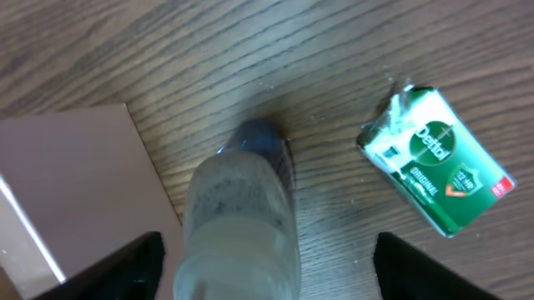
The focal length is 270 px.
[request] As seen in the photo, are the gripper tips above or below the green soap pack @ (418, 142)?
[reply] Below.
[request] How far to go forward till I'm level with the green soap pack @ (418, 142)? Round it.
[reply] Approximately 8 centimetres.
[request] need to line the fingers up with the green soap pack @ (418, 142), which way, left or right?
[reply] Right.
